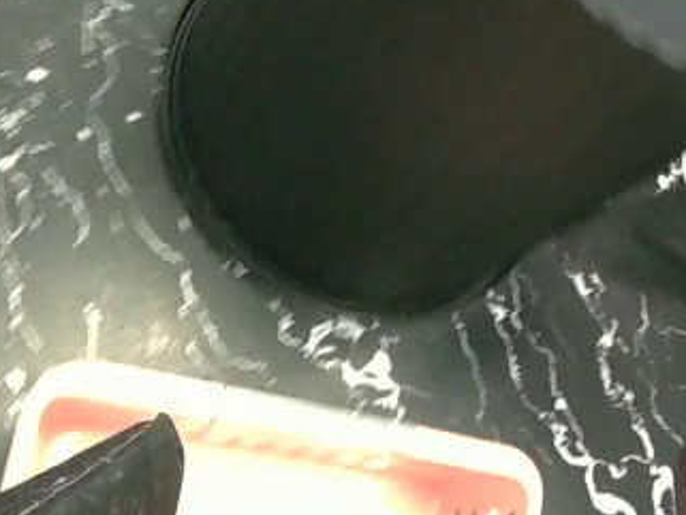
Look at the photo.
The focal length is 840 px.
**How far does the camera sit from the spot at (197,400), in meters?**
Roughly 0.312 m from the viewpoint.

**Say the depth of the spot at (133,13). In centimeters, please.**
46.9 cm from the camera.

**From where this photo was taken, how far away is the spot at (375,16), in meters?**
I'd estimate 0.279 m.

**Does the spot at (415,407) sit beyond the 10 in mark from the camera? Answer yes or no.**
Yes

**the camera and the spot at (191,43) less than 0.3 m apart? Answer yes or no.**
No

